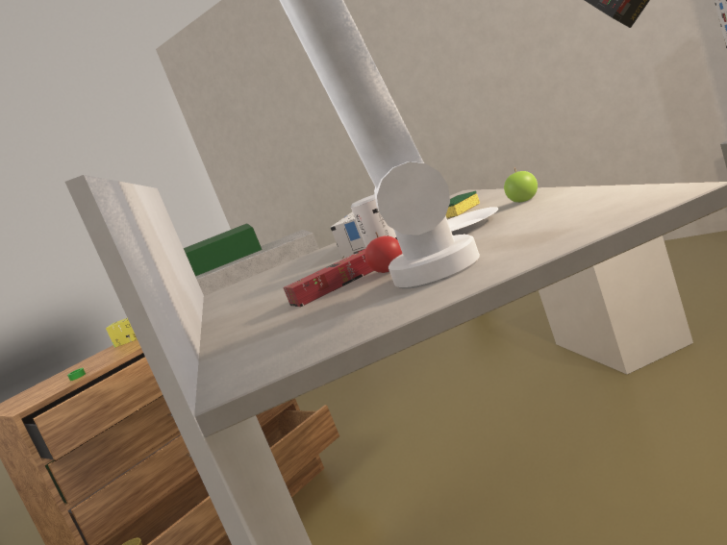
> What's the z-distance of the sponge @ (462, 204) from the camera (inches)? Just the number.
55.7
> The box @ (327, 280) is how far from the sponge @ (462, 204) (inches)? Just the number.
16.9
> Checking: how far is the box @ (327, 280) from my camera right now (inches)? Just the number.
44.2
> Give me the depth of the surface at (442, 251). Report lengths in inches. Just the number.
36.8
